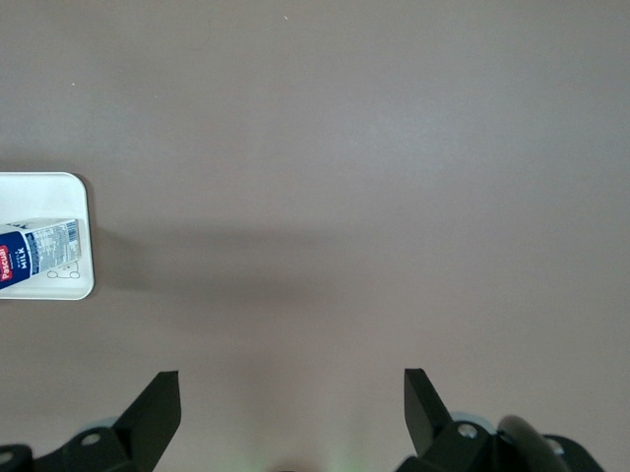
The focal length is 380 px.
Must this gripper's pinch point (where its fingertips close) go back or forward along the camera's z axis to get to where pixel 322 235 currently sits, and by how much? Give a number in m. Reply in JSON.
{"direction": "forward", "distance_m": 0.462}

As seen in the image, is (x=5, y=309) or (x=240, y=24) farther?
(x=5, y=309)

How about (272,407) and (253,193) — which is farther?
(272,407)

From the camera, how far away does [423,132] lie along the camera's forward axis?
1.931ft

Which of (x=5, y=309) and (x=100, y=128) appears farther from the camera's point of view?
(x=5, y=309)

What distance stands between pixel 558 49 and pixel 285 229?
49.1cm

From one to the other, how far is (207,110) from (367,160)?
268 millimetres

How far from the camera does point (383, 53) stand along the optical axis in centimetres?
57.3

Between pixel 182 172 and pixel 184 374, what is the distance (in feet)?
1.178

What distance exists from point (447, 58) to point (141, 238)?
571mm

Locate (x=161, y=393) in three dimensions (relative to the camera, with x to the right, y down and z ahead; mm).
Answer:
(-54, 55, 132)

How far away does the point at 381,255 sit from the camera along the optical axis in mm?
625

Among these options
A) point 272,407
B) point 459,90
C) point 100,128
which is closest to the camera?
point 459,90

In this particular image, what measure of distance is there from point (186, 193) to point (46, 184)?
24.0cm

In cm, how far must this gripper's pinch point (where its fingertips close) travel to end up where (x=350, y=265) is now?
47.2

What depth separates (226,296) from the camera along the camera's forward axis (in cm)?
65.4

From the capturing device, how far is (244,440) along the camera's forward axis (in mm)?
697

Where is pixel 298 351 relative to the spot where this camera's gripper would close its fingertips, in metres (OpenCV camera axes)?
(-0.021, 0.138, 0.498)

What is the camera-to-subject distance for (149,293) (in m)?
0.663

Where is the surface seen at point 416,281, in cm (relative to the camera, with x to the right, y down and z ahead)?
(16.4, 7.3, 62.8)

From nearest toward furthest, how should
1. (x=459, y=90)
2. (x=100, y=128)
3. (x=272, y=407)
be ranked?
1. (x=459, y=90)
2. (x=100, y=128)
3. (x=272, y=407)

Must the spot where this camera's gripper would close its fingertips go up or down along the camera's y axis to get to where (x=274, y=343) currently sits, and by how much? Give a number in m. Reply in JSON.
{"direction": "down", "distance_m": 0.125}

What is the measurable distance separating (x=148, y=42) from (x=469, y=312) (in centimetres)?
67.5

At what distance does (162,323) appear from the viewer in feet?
2.199

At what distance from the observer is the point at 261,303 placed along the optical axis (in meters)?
0.652

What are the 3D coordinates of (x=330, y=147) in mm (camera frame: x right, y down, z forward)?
(21, -142, 602)

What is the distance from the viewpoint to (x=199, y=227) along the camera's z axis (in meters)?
0.638
